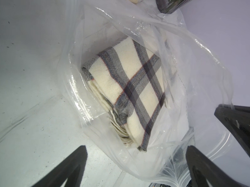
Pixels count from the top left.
Report the distance the plaid scarf at (133, 81) lies ahead of the fingertips along the gripper's heading. No need to be exact. Use a full sentence. -> The forward distance from the fingertips along the approach axis to the plaid scarf at (133, 81) is 20 cm.
How should I move, left or right, to get my gripper in line with the plaid scarf at (133, 81)? Use a full sentence. -> Measured against the claw, the plaid scarf at (133, 81) lies left.
